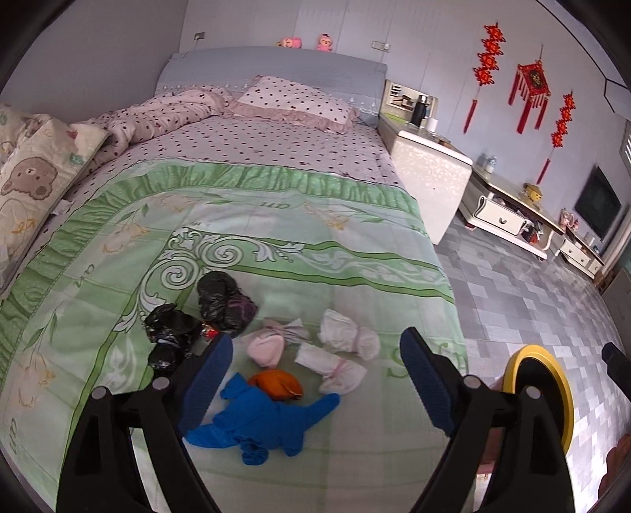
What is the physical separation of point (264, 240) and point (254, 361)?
241mm

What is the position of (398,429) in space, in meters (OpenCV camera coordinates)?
(0.099, 0.191, 0.232)

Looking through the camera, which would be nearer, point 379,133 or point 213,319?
point 213,319

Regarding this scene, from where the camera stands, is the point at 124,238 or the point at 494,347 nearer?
the point at 124,238

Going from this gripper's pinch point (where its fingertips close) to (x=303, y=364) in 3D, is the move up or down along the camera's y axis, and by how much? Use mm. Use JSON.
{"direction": "down", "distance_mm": 73}

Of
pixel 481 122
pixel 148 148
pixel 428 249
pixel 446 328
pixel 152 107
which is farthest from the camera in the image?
pixel 481 122

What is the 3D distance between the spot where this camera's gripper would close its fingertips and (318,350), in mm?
154

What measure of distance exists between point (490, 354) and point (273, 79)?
211.4cm

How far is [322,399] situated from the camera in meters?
0.230

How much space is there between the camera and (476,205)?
161.8 cm

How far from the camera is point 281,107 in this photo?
4.108ft

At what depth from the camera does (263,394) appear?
0.217 metres

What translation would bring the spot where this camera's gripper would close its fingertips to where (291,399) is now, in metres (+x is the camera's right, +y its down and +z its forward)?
(-0.027, 0.113, 0.115)

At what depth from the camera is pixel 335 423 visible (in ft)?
0.770

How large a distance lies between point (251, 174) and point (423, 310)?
1.902 feet

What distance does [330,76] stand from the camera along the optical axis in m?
1.406

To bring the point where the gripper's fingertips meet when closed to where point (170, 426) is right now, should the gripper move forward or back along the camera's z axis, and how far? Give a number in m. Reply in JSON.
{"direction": "back", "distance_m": 0.080}

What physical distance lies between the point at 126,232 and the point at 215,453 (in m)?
0.458

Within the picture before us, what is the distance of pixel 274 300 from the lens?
35.4cm

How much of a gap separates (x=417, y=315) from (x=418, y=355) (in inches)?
11.64

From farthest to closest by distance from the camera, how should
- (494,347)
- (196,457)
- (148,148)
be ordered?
(494,347)
(148,148)
(196,457)

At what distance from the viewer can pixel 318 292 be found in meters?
0.377

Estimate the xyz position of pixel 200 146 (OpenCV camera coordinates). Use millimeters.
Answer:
(-462, -493, 806)

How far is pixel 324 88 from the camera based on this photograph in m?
1.429

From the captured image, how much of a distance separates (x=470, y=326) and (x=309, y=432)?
1.078 m

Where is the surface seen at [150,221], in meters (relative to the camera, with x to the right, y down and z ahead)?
(-0.365, -0.105, 0.440)

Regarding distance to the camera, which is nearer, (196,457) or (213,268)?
(196,457)
